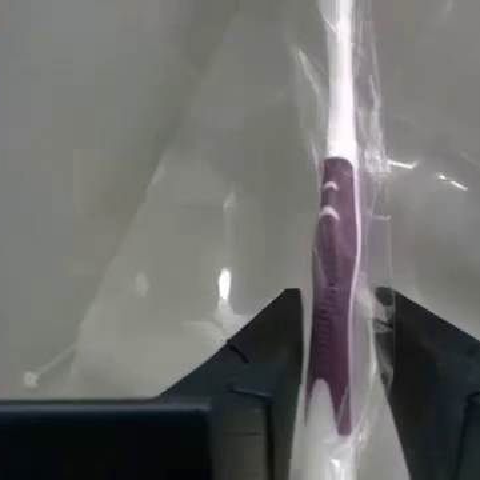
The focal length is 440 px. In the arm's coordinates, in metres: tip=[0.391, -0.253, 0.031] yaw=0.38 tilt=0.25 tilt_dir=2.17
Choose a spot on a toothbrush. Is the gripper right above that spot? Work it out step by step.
Toothbrush: at (336, 262)
Where the gripper would land: (348, 311)
Gap right in the image ≈ -0.003 m
Gap up in the image ≈ 0.016 m
Image right, in the arm's axes = (cos(yaw), sin(yaw)) = (cos(0.38), sin(0.38)) = (0.929, 0.371)
Image up, in the arm's axes = (-sin(yaw), cos(yaw)) = (-0.371, 0.929)
Move = gap right * image right + gap up * image up = -0.003 * (0.929, 0.371) + 0.016 * (-0.371, 0.929) = (-0.009, 0.014) m
New position = tip + move = (0.391, -0.253) + (-0.009, 0.014) = (0.382, -0.239) m
Length of the move = sqrt((-0.009)^2 + 0.014^2) = 0.017 m
Lined up (within 0.02 m)? 0.017 < 0.02, so yes
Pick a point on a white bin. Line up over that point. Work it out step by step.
White bin: at (99, 180)
Where the gripper would land: (348, 311)
Gap right in the image ≈ -0.061 m
Gap up in the image ≈ 0.033 m
Image right, in the arm's axes = (cos(yaw), sin(yaw)) = (cos(0.38), sin(0.38)) = (0.929, 0.371)
Image up, in the arm's axes = (-sin(yaw), cos(yaw)) = (-0.371, 0.929)
Move = gap right * image right + gap up * image up = -0.061 * (0.929, 0.371) + 0.033 * (-0.371, 0.929) = (-0.069, 0.008) m
New position = tip + move = (0.391, -0.253) + (-0.069, 0.008) = (0.322, -0.245) m
Length of the move = sqrt((-0.069)^2 + 0.008^2) = 0.069 m
Lined up before moving (within 0.02 m)? 0.069 >= 0.02, so no
